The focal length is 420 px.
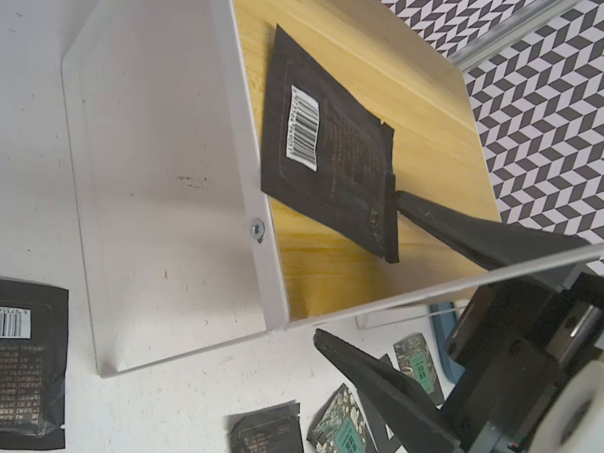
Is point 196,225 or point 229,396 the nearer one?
point 229,396

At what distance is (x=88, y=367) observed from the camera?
243 millimetres

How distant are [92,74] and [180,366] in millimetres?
215

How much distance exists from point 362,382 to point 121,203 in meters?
0.207

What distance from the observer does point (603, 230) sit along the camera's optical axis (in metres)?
0.748

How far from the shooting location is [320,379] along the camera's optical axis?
40.6 cm

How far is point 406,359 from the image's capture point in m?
0.536

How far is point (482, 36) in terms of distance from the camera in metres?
0.826

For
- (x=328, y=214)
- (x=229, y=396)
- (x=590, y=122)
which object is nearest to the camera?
(x=328, y=214)

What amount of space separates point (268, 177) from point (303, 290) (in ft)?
0.147

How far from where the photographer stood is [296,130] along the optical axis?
0.601ft

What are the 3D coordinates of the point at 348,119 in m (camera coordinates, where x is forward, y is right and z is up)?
(0.214, 0.022, 0.048)

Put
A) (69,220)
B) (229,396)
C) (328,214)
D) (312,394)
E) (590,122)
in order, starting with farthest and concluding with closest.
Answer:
(590,122) → (312,394) → (229,396) → (69,220) → (328,214)

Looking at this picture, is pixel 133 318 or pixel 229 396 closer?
pixel 133 318

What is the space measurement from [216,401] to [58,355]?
0.404 ft

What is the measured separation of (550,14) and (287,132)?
78.0 centimetres

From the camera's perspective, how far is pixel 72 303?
0.810ft

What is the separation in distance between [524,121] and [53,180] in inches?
32.01

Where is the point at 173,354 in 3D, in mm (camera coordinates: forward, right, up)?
(291, -95, -89)

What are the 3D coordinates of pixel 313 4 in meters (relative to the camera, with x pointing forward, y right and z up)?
(0.226, 0.004, 0.105)

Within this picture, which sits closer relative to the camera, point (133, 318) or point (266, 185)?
point (266, 185)

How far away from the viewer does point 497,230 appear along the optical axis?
0.186m

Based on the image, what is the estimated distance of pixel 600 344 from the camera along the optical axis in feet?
0.592
